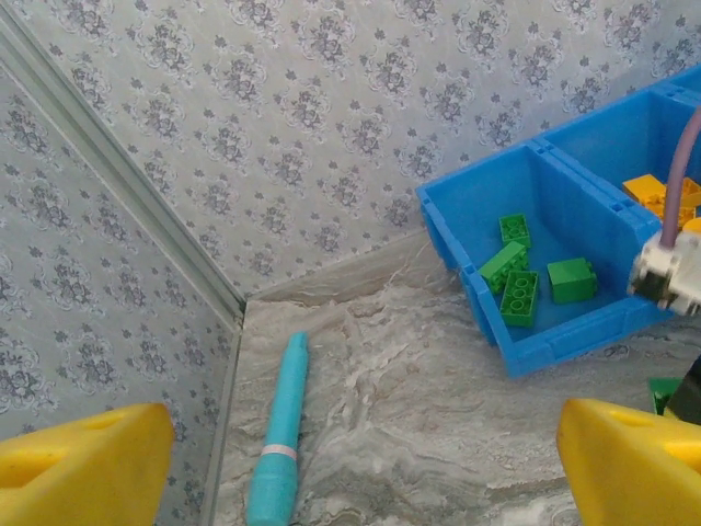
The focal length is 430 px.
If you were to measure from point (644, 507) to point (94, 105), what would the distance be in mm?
633

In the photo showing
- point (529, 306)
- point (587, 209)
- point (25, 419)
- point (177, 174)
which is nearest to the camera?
point (25, 419)

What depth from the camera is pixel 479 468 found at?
377 mm

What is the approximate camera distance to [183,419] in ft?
1.755

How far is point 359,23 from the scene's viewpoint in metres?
0.494

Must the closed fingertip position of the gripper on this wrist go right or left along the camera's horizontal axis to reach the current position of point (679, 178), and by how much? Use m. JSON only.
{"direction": "right", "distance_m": 0.178}

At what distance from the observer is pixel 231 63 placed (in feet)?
1.671

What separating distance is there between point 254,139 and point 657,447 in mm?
568

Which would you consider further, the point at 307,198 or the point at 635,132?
the point at 307,198

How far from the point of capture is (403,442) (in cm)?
42.1

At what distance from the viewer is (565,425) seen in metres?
0.090

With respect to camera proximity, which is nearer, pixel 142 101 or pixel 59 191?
pixel 59 191

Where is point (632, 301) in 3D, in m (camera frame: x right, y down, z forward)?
(0.242, 0.033, 0.372)

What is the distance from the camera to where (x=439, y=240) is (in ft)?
1.769

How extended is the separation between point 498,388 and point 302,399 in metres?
0.216

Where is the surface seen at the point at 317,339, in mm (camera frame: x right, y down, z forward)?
(-52, 100, 572)

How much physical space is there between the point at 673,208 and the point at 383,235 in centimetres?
45.6

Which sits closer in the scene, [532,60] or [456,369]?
[456,369]

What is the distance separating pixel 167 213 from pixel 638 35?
660mm

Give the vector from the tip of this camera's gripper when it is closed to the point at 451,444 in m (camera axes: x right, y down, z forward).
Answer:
(0.089, 0.134, 0.308)

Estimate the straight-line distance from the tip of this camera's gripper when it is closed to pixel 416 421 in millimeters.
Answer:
366

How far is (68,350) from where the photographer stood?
0.413 m

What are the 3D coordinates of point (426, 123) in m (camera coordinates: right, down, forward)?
(0.095, -0.187, 0.573)

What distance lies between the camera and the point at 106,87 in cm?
51.4

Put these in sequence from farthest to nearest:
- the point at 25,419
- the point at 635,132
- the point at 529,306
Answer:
the point at 635,132, the point at 529,306, the point at 25,419

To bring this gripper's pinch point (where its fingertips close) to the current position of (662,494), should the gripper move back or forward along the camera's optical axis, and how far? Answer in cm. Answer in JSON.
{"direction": "back", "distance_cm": 3.1}

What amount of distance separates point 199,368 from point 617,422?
0.607 metres
